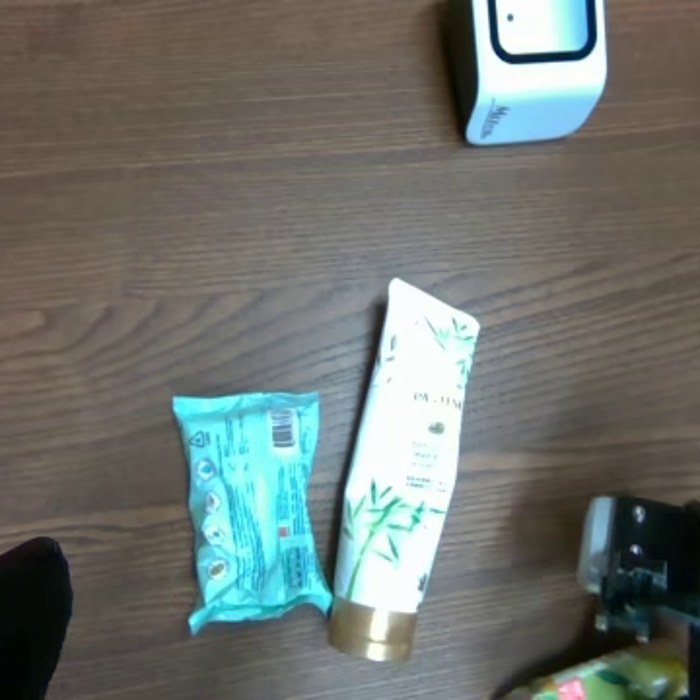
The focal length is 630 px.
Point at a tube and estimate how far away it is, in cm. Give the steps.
Pixel: (401, 473)
Edges: (362, 655), (440, 302)
Size in pixels = sqrt((440 - 362)^2 + (655 - 302)^2) = 362 px
Actual size ≈ 20.3 cm
Distance from the camera = focal length * actual size / size in pixels = 630 * 20.3 / 362 = 35.3 cm
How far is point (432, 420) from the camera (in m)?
0.370
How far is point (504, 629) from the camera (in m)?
0.389
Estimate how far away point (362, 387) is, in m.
0.402
